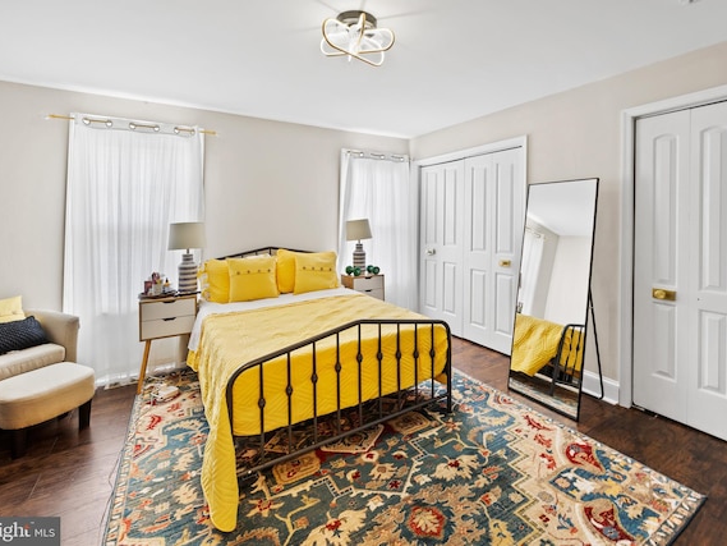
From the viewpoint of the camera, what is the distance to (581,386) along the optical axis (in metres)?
2.88

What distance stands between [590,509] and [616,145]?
101 inches

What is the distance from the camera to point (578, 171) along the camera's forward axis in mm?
3158

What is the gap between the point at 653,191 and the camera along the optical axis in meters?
2.67

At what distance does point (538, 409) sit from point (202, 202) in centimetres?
361

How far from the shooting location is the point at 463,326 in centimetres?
458

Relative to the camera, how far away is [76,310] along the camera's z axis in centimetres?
342

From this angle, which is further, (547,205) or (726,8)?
(547,205)

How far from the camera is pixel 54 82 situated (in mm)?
3246

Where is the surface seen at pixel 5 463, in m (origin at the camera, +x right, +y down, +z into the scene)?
(-2.15, 1.15, 2.36)

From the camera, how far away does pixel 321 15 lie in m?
2.19

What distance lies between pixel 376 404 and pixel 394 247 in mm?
2531

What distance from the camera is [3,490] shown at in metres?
2.12

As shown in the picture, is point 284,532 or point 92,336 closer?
point 284,532

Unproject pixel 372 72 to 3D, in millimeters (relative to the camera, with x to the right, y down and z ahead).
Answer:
(78, -1599, 2988)

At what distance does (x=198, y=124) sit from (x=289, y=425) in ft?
10.4

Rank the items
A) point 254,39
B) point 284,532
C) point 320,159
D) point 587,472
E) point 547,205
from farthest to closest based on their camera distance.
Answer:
point 320,159, point 547,205, point 254,39, point 587,472, point 284,532

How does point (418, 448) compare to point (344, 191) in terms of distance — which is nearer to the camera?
point (418, 448)

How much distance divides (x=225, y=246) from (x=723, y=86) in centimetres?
426

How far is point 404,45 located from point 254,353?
2.23 m

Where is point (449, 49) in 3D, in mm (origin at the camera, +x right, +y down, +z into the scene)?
(595, -1540, 2556)

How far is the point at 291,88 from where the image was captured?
11.0 feet

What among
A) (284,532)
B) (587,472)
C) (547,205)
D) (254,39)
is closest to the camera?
(284,532)
